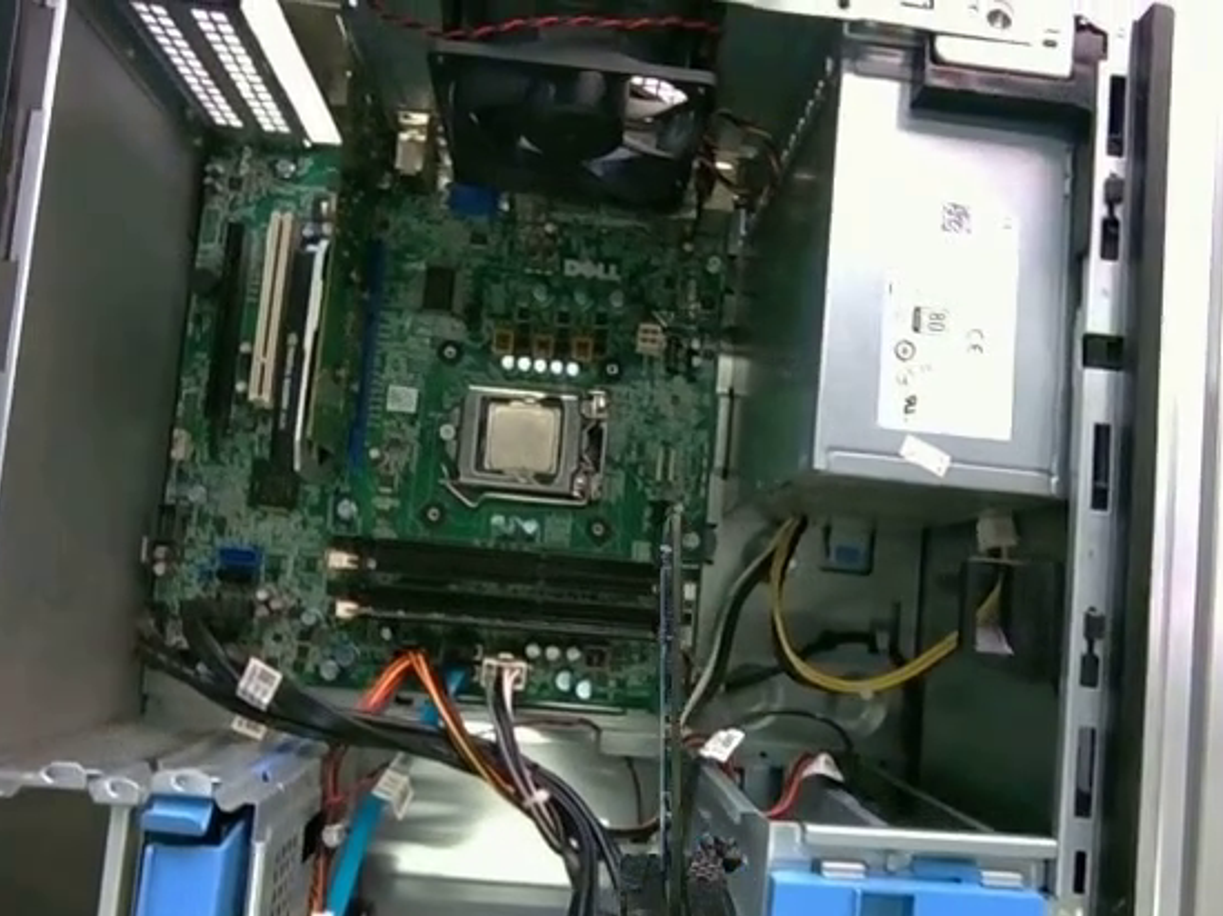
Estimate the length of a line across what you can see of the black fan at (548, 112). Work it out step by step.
True size ≈ 9.2 cm
Edge pixels: (440, 107), (705, 121)
Apparent size = √((705 − 440)² + (121 − 107)²) = 265 px
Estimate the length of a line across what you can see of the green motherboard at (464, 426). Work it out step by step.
True size ≈ 24.4 cm
Edge pixels: (180, 385), (713, 462)
Apparent size = √((713 − 180)² + (462 − 385)²) = 539 px
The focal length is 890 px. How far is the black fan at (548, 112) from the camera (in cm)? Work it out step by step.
Distance from the camera = focal length × true size / apparent size = 890 × 9.2 / 265 = 30.9 cm
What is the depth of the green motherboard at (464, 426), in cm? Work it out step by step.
Distance from the camera = focal length × true size / apparent size = 890 × 24.4 / 539 = 40.3 cm
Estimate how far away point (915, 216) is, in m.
0.28
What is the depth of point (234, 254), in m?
0.40
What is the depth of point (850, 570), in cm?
42.4
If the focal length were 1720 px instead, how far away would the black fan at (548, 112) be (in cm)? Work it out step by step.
Distance from the camera = focal length × true size / apparent size = 1720 × 9.2 / 265 = 59.7 cm
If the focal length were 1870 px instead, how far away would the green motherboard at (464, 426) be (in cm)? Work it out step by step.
Distance from the camera = focal length × true size / apparent size = 1870 × 24.4 / 539 = 84.7 cm
